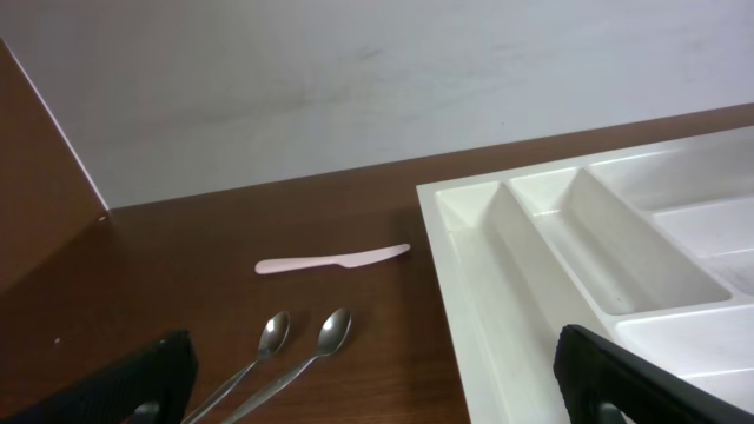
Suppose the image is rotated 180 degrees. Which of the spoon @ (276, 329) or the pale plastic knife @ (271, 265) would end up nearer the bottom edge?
the pale plastic knife
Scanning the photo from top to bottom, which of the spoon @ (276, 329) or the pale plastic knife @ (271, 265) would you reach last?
the spoon
